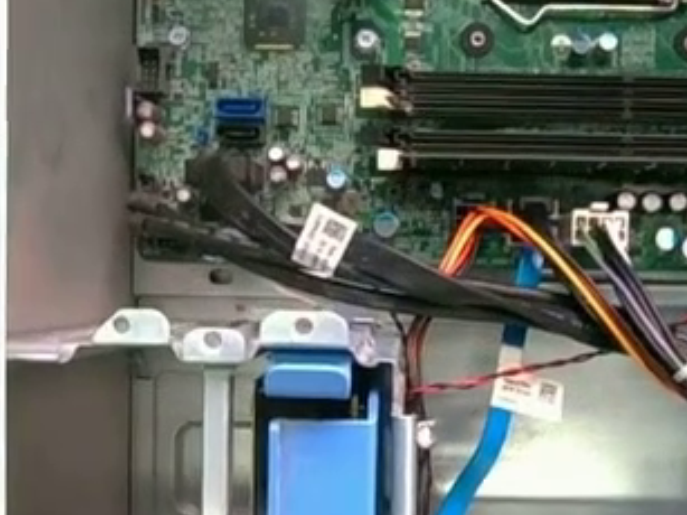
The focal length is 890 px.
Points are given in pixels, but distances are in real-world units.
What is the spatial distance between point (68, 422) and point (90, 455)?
24mm

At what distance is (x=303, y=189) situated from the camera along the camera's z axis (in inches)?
12.39

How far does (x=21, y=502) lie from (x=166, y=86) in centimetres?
14.9

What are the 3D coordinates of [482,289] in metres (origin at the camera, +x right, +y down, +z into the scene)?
(0.040, 0.009, 0.252)

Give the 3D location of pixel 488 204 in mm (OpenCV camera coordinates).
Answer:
(48, -17, 290)

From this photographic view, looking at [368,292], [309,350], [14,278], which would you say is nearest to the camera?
[309,350]

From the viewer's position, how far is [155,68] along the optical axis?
31.4cm

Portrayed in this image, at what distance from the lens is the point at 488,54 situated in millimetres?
312

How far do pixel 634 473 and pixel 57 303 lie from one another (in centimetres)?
21.4

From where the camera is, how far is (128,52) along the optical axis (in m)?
0.315

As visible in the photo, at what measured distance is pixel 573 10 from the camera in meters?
0.310

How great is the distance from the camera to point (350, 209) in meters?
0.313

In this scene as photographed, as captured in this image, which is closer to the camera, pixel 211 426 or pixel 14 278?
pixel 211 426

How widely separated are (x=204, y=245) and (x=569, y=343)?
11.4 cm

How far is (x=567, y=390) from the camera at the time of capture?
0.327 meters

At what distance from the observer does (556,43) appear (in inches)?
12.24

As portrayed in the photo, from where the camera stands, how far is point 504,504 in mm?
327

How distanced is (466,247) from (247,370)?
0.352ft

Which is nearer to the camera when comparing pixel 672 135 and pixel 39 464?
pixel 39 464

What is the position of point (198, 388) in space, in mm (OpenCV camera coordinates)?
(-54, 49, 331)

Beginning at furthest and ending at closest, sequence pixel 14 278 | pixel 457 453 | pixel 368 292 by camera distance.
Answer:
pixel 457 453 → pixel 368 292 → pixel 14 278

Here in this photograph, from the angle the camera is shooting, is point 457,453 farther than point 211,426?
Yes

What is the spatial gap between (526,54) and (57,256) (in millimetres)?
171
